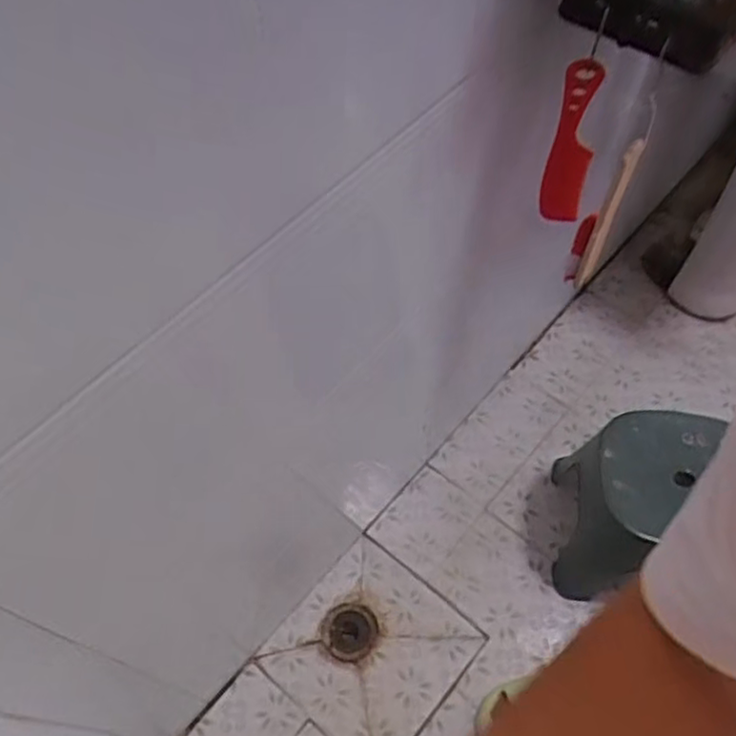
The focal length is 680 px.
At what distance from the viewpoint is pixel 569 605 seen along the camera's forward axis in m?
1.31

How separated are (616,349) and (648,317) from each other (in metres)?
0.14

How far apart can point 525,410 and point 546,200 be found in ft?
2.61

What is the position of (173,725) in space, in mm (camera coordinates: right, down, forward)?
(-339, 621, 1186)

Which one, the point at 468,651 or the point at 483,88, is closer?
the point at 483,88

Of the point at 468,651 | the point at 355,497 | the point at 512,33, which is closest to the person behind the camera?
the point at 512,33

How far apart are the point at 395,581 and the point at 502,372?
0.54 meters

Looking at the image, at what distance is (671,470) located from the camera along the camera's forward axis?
1157 mm

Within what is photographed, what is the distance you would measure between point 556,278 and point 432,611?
759 mm

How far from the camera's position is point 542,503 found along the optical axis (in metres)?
1.42

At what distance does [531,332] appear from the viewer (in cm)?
160.9

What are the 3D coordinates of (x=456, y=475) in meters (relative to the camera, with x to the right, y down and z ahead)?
(0.190, 0.231, 1.471)

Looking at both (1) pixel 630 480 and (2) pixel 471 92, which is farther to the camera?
(1) pixel 630 480

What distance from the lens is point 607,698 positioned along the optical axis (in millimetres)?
303

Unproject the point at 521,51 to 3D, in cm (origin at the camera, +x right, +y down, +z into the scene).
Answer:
(15.9, -32.9, 70.8)

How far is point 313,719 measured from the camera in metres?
1.21

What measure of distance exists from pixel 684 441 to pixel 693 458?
0.03 metres

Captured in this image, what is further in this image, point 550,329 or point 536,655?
point 550,329

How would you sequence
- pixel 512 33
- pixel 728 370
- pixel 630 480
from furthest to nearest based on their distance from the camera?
pixel 728 370 → pixel 630 480 → pixel 512 33

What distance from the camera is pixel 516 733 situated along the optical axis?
12.11 inches

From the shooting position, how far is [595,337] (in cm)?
164.8

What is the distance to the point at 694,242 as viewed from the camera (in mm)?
1631

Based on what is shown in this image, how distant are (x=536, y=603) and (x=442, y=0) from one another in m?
1.13
